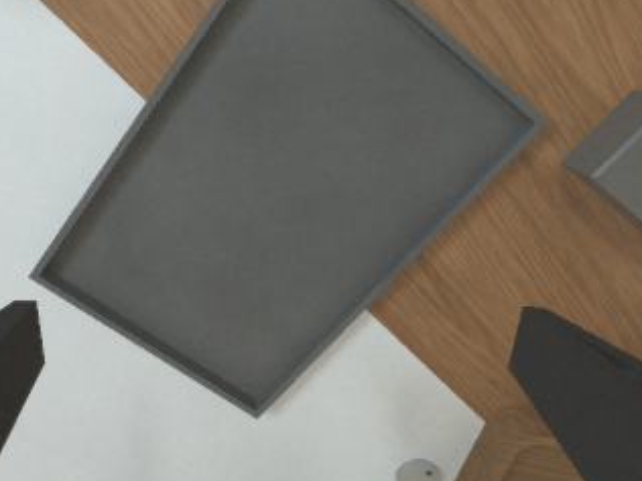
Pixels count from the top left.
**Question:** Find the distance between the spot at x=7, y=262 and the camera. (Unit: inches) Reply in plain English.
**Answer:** The distance between the lens and the spot at x=7, y=262 is 8.9in.

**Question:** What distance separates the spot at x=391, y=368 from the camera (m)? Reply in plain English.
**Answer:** The camera is separated from the spot at x=391, y=368 by 0.276m.

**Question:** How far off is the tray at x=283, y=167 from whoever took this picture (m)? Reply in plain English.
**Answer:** In camera coordinates, the tray at x=283, y=167 has a depth of 0.223m.

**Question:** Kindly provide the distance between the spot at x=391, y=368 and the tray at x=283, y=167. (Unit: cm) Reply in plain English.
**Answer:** The straight-line distance between the spot at x=391, y=368 and the tray at x=283, y=167 is 12.2cm.

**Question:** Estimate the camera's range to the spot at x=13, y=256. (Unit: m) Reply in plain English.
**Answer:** The camera sees the spot at x=13, y=256 at a depth of 0.226m.

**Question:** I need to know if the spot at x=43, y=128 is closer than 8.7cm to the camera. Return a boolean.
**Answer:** false

